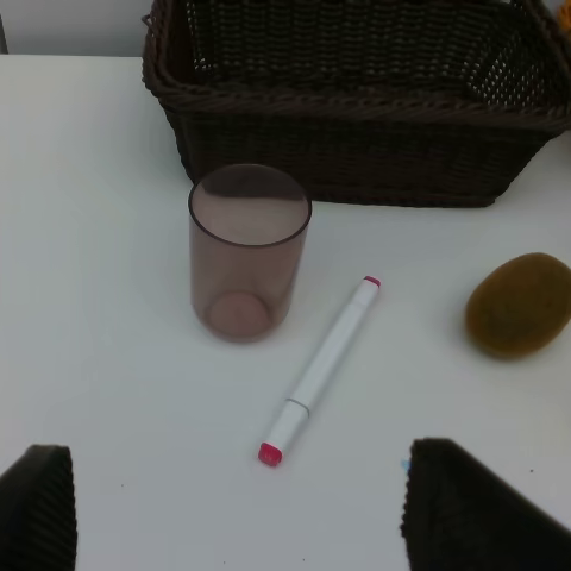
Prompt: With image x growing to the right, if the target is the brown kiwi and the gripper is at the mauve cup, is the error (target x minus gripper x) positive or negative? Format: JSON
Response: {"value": "positive"}

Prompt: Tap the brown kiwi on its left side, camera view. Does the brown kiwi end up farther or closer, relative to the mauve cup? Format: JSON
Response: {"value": "farther"}

